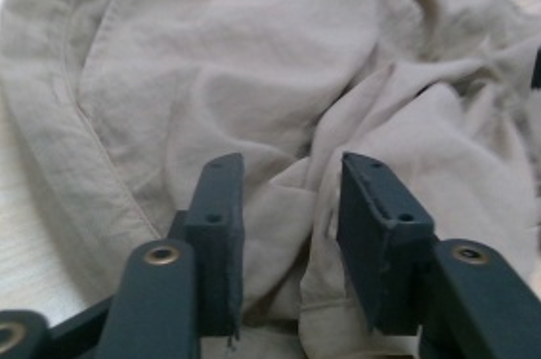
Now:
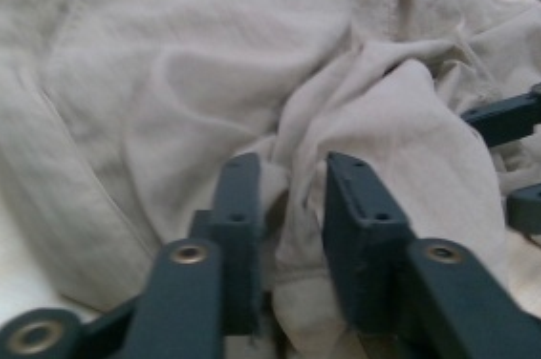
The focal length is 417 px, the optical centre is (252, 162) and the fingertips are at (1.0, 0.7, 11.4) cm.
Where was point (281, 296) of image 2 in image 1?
[307, 325]
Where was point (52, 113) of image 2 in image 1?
[88, 131]
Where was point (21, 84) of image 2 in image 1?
[56, 99]
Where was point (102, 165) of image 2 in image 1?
[141, 188]
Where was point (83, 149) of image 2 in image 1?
[120, 170]
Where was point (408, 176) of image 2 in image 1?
[430, 203]
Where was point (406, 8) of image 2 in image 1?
[431, 23]
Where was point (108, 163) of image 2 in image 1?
[147, 186]
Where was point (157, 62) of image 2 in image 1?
[193, 81]
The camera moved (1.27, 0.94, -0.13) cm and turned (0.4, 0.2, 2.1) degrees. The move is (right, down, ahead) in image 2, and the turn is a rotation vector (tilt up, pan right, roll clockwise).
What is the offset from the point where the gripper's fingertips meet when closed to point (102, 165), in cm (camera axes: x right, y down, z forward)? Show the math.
Same point in image 1: (141, 188)
Lens distortion: small
Without the rotation = (141, 188) rotated by (-0.4, -0.2, -2.1) degrees = (140, 195)
Parallax in x = 140 - 102 = 38 px
Pixels from centre = 140 - 252 = -112 px
Depth = (focal length * move right - pixels from centre * move ahead) / parallax = (417 * 1.27 - (-112) * (-0.13)) / 38 = (529.59 - 14.56) / 38 = 515.03 / 38 = 13.6 cm
Right of the camera = (x - centre x) * depth / focal length = (102 - 252) * 13.6 / 417 = -4.9 cm
Down from the camera = (y - centre y) * depth / focal length = (165 - 162) * 13.6 / 417 = 0.1 cm
From the fingertips = (right, down, depth) - fingertips = (-4.9, 0.1, 13.6) - (1.0, 0.7, 11.4) = (-5.9, -0.6, 2.2) cm
Would the fingertips close on that exact spot? no
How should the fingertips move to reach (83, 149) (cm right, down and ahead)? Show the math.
Same point in image 1: (120, 170)
Lens distortion: small
Without the rotation = (120, 170) rotated by (-0.4, -0.2, -2.1) degrees = (119, 178)
Parallax in x = 119 - 83 = 36 px
Pixels from centre = 119 - 252 = -133 px
Depth = (focal length * move right - pixels from centre * move ahead) / parallax = (417 * 1.27 - (-133) * (-0.13)) / 36 = (529.59 - 17.29) / 36 = 512.3 / 36 = 14.2 cm
Right of the camera = (x - centre x) * depth / focal length = (83 - 252) * 14.2 / 417 = -5.8 cm
Down from the camera = (y - centre y) * depth / focal length = (149 - 162) * 14.2 / 417 = -0.4 cm
From the fingertips = (right, down, depth) - fingertips = (-5.8, -0.4, 14.2) - (1.0, 0.7, 11.4) = (-6.8, -1.1, 2.8) cm
Would the fingertips close on that exact spot? no
